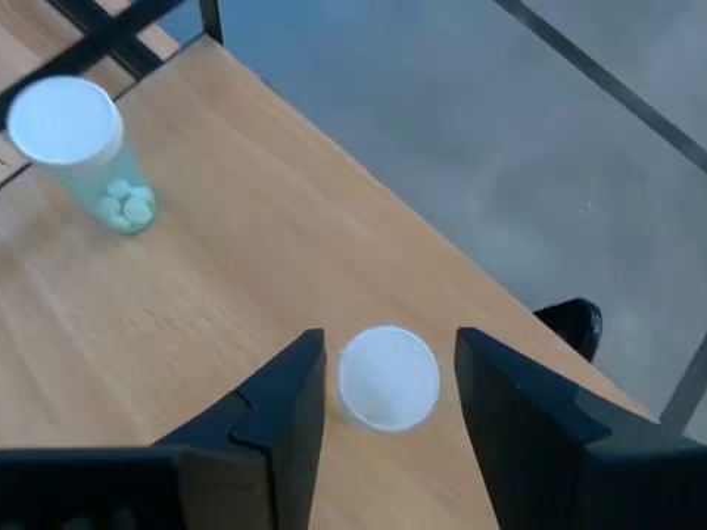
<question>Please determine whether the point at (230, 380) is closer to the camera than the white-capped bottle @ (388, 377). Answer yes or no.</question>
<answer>No</answer>
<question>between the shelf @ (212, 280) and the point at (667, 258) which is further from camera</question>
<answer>The point at (667, 258)</answer>
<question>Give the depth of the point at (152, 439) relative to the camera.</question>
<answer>6.4 in</answer>
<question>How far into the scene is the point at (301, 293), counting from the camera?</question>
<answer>7.3 in</answer>
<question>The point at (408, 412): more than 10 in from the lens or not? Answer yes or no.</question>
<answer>No</answer>
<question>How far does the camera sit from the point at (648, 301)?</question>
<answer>52.0 in</answer>
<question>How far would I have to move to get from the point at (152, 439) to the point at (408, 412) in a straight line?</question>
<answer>3.8 in</answer>
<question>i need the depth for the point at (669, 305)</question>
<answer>52.4 in</answer>
